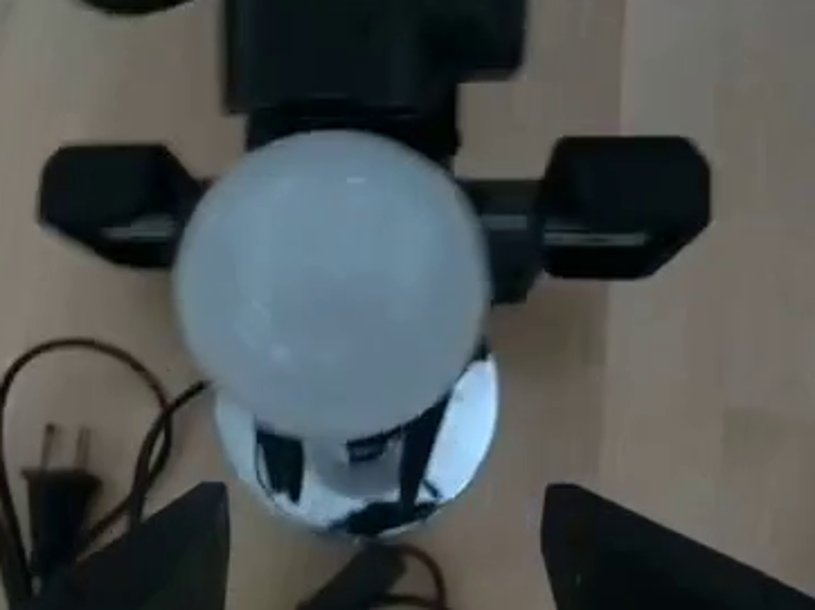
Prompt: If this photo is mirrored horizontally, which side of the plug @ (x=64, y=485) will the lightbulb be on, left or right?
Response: left

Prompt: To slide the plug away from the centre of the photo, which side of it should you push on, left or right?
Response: right

